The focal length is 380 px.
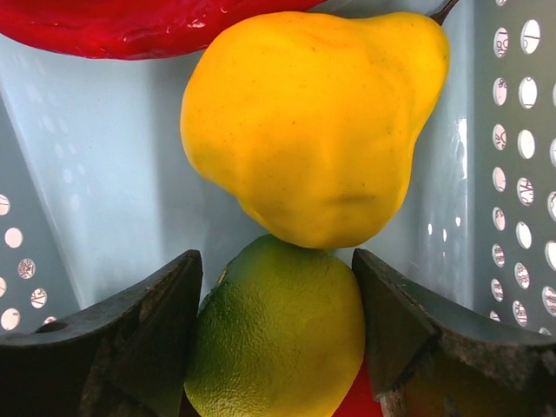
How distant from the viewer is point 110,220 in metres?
0.177

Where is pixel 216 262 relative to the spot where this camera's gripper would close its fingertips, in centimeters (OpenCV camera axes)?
(-2.9, 0.6, 2.9)

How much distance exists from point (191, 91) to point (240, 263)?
0.057 m

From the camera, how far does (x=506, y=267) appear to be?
5.45 inches

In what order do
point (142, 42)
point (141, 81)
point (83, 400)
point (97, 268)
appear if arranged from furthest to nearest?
point (97, 268) → point (141, 81) → point (142, 42) → point (83, 400)

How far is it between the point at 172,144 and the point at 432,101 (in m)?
0.105

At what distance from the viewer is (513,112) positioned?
12.1cm

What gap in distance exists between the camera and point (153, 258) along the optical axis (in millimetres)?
181

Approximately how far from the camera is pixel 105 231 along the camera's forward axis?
17.9 centimetres

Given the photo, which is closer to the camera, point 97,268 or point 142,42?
point 142,42

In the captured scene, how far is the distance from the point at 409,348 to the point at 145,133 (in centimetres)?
13.3

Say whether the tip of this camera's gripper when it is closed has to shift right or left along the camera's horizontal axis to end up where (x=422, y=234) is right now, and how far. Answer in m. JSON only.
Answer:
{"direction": "right", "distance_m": 0.063}

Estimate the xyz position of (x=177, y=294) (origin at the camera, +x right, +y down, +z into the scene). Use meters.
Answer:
(-0.030, 0.026, 0.112)

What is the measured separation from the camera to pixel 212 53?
0.318ft

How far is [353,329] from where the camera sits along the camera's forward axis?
0.382 feet

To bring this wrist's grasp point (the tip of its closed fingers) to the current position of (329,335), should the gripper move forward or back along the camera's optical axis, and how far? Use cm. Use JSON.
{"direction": "back", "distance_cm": 3.8}

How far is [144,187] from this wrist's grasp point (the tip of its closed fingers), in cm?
7.0

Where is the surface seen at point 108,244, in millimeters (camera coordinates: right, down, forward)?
(-82, 17, 181)

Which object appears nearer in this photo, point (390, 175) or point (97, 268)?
point (390, 175)

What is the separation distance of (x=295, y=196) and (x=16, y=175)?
13.3 cm

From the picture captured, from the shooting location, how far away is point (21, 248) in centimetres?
15.9

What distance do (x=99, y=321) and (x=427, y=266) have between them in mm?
138

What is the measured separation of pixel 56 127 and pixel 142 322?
0.396ft

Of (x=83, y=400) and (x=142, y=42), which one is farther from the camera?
(x=142, y=42)

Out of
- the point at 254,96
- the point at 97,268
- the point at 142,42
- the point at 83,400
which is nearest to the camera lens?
the point at 83,400

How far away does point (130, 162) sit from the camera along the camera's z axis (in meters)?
0.167

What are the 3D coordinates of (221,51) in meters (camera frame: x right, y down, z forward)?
(-0.014, -0.039, 0.095)
